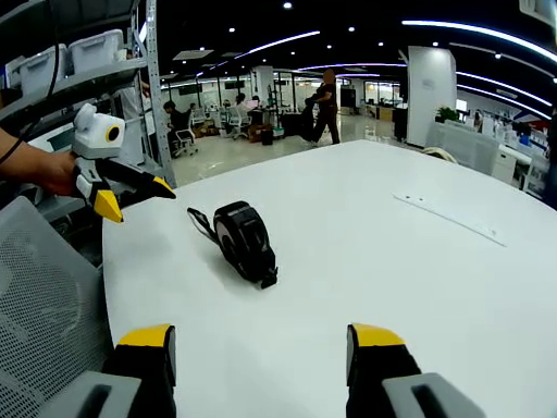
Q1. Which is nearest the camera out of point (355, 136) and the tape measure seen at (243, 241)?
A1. I'd say the tape measure seen at (243, 241).

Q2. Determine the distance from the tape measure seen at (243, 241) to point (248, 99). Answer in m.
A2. 6.08 meters or so.

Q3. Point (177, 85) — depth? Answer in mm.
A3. It's roughly 5126 millimeters from the lens.

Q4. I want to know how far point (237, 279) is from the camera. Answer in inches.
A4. 11 inches, roughly.

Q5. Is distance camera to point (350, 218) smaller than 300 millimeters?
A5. No.

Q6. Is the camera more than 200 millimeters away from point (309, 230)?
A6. Yes.

